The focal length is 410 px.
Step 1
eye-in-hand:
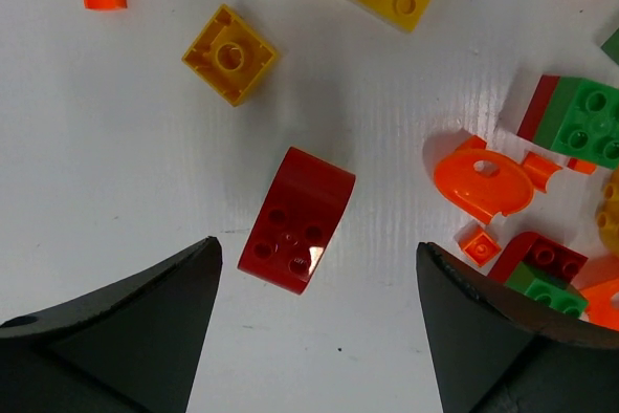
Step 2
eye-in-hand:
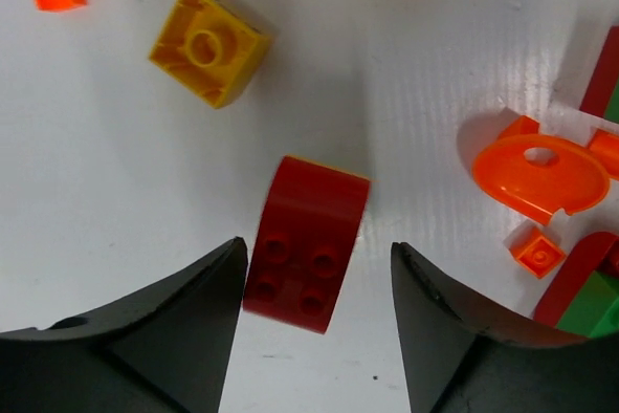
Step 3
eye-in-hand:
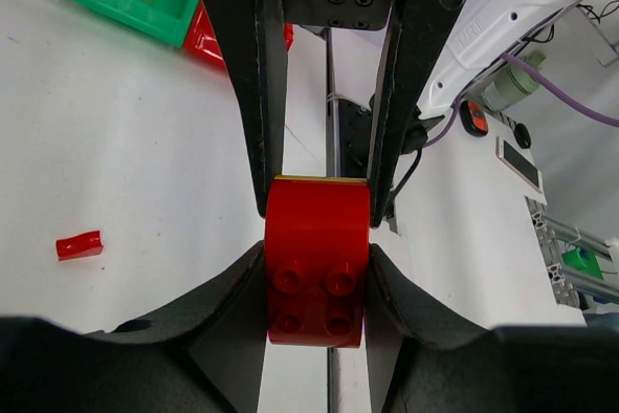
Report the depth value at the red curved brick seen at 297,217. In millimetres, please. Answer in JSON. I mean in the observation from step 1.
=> {"answer_mm": 168}
